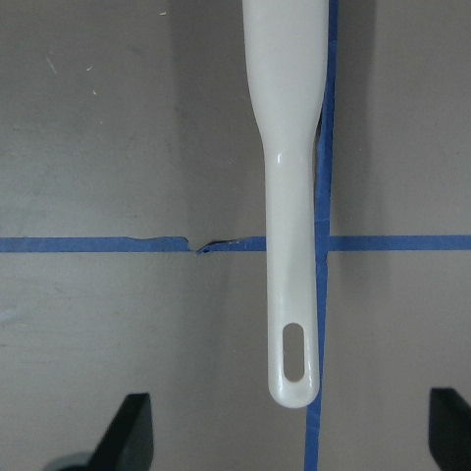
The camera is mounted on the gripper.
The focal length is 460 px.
The remaining forward travel before the fingers are even with the brush handle is 6.0 cm.
